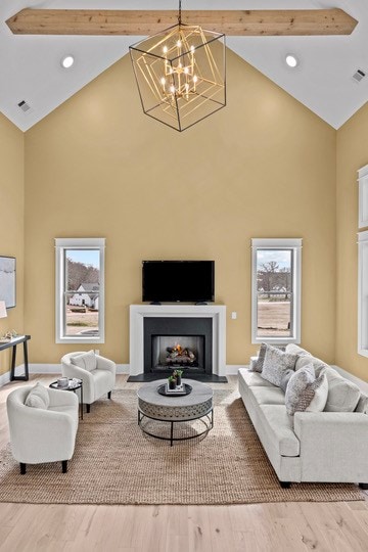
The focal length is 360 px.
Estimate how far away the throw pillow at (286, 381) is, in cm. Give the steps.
Opposite edges: (292, 370), (282, 391)
Real size ~ 28.8 cm
Size in pixels = sqrt((292 - 282)**2 + (391 - 370)**2) = 23 px
Distance = focal length * real size / size in pixels = 360 * 28.8 / 23 = 450.8 cm
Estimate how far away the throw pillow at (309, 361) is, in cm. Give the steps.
Opposite edges: (298, 358), (327, 368)
Real size ~ 36.4 cm
Size in pixels = sqrt((327 - 298)**2 + (368 - 358)**2) = 31 px
Distance = focal length * real size / size in pixels = 360 * 36.4 / 31 = 422.7 cm
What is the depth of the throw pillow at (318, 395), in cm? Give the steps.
Opposite edges: (325, 372), (312, 412)
Real size ~ 39.6 cm
Size in pixels = sqrt((325 - 312)**2 + (412 - 372)**2) = 42 px
Distance = focal length * real size / size in pixels = 360 * 39.6 / 42 = 339.4 cm
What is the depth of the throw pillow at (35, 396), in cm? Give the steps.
Opposite edges: (38, 382), (38, 408)
Real size ~ 27.1 cm
Size in pixels = 408 - 382 = 26 px
Distance = focal length * real size / size in pixels = 360 * 27.1 / 26 = 375.2 cm
